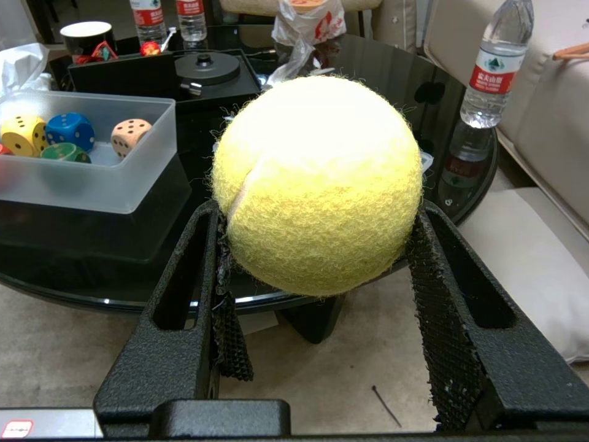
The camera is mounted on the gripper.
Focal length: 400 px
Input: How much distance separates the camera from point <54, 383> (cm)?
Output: 74.0 centimetres
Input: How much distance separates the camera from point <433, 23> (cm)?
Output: 151.1 centimetres
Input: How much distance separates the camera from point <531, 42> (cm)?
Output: 99.2 centimetres
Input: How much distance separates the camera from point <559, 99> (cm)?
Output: 91.1 centimetres
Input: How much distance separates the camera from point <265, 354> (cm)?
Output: 78.9 centimetres
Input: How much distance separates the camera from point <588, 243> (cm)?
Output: 84.7 centimetres
